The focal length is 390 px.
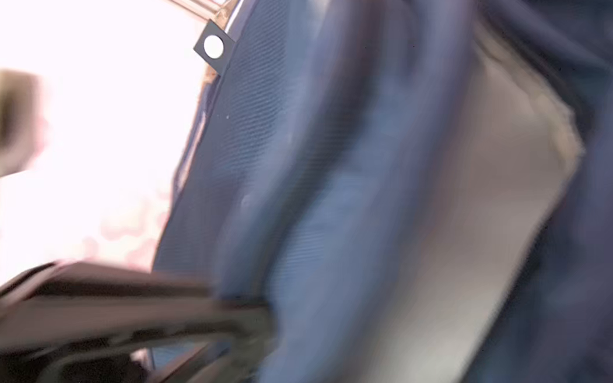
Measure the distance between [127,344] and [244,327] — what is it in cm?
3.4

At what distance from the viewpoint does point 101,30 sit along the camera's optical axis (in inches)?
26.95

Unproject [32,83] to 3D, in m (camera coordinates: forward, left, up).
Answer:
(0.146, 0.095, 0.036)

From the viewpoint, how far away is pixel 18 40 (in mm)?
621

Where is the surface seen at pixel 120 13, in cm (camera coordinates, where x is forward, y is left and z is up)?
(70.0, 31.7, 28.8)

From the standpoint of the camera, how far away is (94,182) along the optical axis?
0.675m

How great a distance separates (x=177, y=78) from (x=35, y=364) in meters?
0.705

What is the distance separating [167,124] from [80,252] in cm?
24.5

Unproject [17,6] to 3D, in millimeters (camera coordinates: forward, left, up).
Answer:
(621, 429, 260)

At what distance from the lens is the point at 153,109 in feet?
2.387

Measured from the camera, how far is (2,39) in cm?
61.0

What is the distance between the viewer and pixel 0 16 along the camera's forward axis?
610 mm

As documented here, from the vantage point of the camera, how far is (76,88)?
0.663 metres

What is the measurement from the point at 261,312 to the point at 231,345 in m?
0.015

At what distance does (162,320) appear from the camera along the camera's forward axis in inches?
4.85

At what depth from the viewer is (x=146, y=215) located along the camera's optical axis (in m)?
0.717
